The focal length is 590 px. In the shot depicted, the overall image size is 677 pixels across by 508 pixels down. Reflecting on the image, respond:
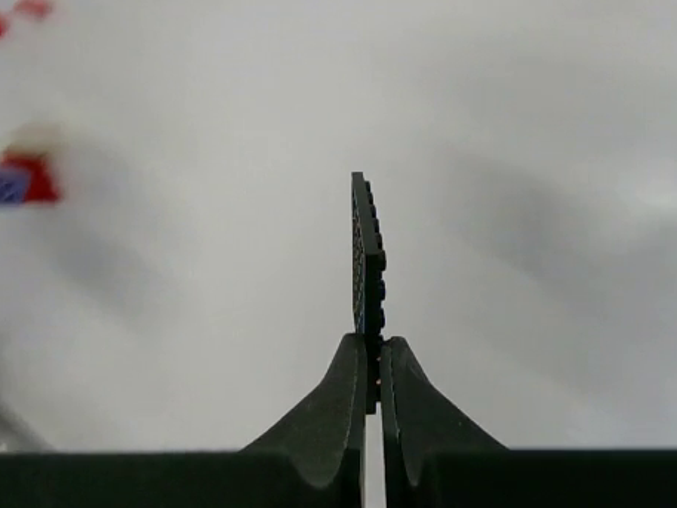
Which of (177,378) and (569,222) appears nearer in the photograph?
(569,222)

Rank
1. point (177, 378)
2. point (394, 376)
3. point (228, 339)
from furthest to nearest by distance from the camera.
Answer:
point (177, 378)
point (228, 339)
point (394, 376)

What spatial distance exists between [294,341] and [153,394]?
0.543ft

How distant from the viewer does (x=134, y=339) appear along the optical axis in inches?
20.48

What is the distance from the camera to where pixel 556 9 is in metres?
0.307

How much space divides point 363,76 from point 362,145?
0.044 m

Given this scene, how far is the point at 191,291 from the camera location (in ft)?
1.561

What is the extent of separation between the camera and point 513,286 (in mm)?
331

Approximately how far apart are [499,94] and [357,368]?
0.255 meters

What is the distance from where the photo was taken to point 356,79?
0.378 meters

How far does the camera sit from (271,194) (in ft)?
1.390

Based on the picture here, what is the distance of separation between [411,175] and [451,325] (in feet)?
0.315

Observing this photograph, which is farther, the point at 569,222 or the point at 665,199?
the point at 569,222

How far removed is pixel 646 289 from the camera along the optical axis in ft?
0.958

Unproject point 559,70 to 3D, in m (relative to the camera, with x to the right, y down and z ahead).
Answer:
(0.120, -0.100, 0.308)

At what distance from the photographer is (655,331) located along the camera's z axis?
0.291m

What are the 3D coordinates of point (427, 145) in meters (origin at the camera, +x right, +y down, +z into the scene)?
(0.055, -0.066, 0.355)
